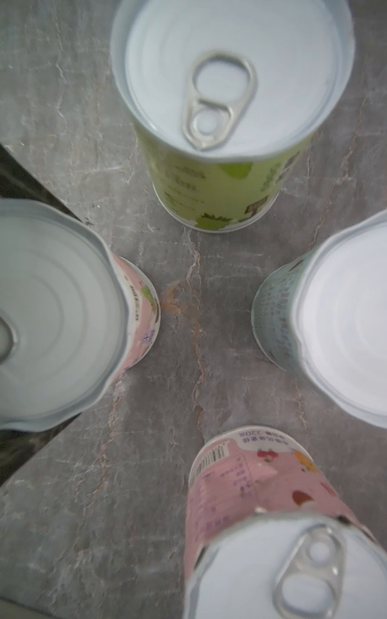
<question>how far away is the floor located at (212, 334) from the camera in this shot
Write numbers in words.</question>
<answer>One hundred thirty-four millimetres.</answer>
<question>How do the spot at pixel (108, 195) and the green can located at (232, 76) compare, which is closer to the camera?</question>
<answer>The green can located at (232, 76).</answer>
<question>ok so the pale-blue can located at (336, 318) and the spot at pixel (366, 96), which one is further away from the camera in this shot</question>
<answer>The spot at pixel (366, 96).</answer>
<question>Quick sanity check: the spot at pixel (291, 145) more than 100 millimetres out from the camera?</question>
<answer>No.</answer>
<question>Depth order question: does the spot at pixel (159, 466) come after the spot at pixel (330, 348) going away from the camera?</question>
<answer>Yes.</answer>
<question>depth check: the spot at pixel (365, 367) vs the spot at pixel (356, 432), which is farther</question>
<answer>The spot at pixel (356, 432).</answer>
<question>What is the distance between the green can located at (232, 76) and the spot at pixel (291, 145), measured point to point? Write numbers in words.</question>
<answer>Thirty-one millimetres.</answer>
